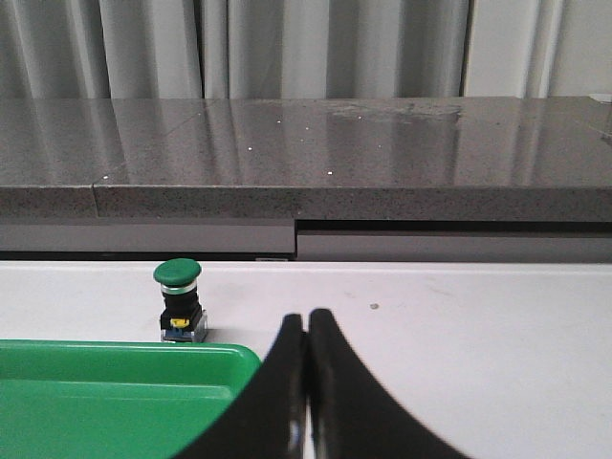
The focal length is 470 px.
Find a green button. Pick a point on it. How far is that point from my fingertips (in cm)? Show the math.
Where the fingertips would meet: pixel (315, 347), depth ≈ 11.7 cm
Green button: pixel (179, 272), depth ≈ 39.0 cm
Ahead = object depth - fingertip depth = 39.0 - 11.7 = 27.3 cm
Right of the fingertips ≈ -10.5 cm
Down from the fingertips ≈ 1.2 cm
Total distance = √(ahead² + right² + down²) = √(27.3² + (-10.5)² + 1.2²) = 29.3 cm
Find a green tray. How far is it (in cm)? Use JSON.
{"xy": [79, 401], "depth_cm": 36.0}
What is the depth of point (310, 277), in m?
0.525
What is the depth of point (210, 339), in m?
0.428
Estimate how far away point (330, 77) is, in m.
0.959
